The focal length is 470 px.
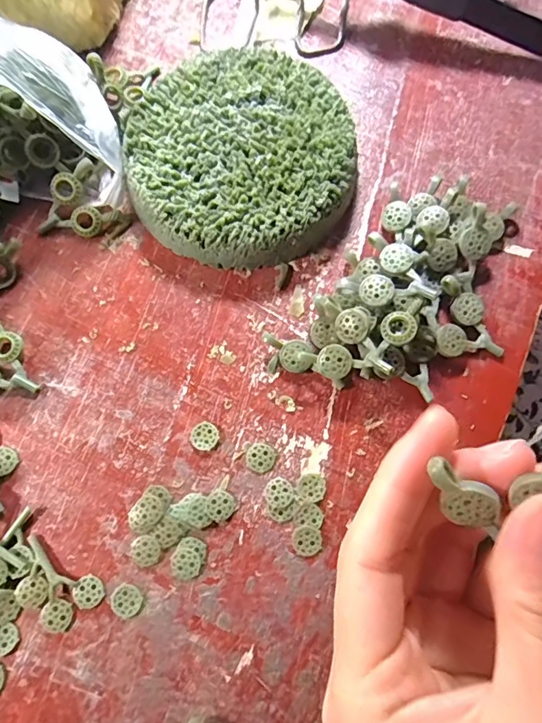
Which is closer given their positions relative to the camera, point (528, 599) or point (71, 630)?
point (528, 599)

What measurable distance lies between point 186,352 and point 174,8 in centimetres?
19.5

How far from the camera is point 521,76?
0.791ft

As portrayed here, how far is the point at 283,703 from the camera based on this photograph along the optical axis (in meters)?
0.173

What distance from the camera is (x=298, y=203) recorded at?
20.2cm

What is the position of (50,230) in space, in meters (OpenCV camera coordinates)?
(-0.105, -0.062, 0.224)

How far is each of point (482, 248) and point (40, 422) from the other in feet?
0.675

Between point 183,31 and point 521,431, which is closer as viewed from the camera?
point 183,31

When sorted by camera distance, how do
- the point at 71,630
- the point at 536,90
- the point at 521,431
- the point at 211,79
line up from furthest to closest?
the point at 521,431 → the point at 536,90 → the point at 211,79 → the point at 71,630

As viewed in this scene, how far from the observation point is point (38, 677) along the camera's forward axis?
6.93 inches

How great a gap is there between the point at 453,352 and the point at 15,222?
0.694 feet

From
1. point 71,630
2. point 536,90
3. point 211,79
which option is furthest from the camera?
point 536,90

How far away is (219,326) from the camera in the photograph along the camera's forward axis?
0.210m

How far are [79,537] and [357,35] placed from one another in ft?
0.919

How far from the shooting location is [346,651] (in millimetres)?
116

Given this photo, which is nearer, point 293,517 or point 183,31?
point 293,517

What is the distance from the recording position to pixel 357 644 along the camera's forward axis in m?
0.115

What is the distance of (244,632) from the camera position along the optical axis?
179mm

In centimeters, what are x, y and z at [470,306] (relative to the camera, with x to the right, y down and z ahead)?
(8.6, -2.4, 20.3)

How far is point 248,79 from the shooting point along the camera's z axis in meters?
0.214

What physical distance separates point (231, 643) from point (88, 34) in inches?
11.49

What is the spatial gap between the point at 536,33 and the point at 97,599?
32.6 centimetres

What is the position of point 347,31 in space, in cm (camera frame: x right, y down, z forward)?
(4.1, -17.6, 25.1)
